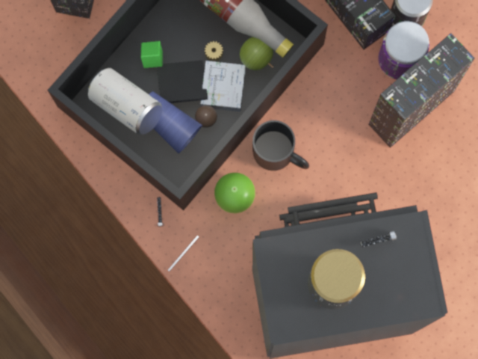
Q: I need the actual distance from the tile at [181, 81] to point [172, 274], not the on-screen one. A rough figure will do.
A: 1 foot.
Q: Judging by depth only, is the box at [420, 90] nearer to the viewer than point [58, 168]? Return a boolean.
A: True
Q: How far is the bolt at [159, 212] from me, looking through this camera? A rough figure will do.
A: 7 feet.
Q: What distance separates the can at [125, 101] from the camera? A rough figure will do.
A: 7 feet.
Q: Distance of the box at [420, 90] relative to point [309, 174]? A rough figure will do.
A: 1 foot.
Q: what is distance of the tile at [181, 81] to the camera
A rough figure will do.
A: 8 feet.
